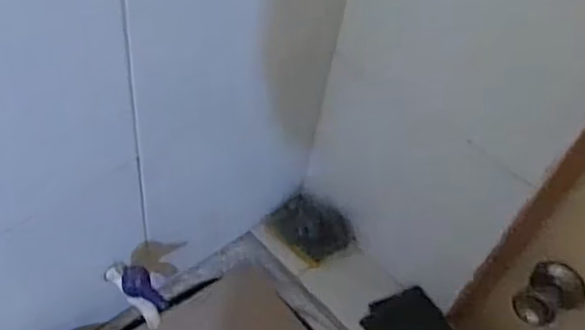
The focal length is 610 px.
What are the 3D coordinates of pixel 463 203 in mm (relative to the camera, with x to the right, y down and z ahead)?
(199, 50, 807)

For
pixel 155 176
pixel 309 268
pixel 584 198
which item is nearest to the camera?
pixel 155 176

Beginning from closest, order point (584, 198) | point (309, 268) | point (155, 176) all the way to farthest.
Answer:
1. point (155, 176)
2. point (584, 198)
3. point (309, 268)

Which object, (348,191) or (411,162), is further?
(348,191)

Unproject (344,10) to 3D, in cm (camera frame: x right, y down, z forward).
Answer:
(5.3, -17.5, 77.2)

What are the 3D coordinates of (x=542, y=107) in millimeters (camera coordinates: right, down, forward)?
(237, -51, 685)

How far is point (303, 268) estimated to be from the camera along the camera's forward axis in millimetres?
920

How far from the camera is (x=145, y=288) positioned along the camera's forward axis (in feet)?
2.381

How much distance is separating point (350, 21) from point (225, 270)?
0.388m

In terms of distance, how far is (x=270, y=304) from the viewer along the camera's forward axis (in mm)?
892

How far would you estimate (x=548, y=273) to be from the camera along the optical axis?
83.5cm

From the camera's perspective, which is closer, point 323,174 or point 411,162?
point 411,162

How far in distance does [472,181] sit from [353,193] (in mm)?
194

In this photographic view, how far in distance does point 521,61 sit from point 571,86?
5.0cm

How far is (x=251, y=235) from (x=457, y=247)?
29.1 centimetres

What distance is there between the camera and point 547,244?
0.839 meters

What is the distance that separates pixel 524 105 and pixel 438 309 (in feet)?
1.066

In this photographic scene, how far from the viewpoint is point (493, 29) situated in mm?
676

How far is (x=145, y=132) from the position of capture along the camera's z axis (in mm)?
644

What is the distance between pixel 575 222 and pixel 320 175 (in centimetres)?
32.3

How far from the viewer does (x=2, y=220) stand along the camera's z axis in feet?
2.013

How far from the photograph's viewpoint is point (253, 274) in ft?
3.018
